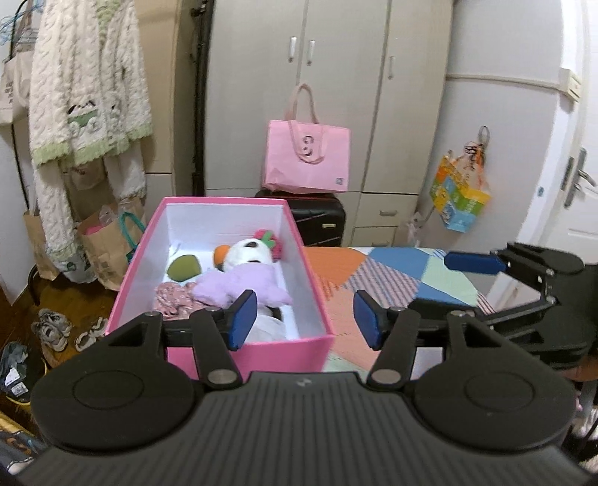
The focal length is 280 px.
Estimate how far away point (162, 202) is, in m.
0.403
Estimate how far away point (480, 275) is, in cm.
92.0
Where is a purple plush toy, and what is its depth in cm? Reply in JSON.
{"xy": [216, 287], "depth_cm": 30.4}
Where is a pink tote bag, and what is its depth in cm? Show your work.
Pixel: (306, 156)
Edges: (267, 135), (350, 142)
Size in pixels = √((350 - 267)² + (142 - 135)²) = 83 px
True size ≈ 31.8 cm
Depth = focal length · true size / size in pixels = 280 · 31.8 / 83 = 107.3 cm
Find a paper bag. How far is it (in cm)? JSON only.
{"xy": [107, 247], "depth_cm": 88.0}
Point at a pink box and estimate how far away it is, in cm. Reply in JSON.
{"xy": [183, 225], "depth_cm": 44.8}
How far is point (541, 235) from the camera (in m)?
0.730
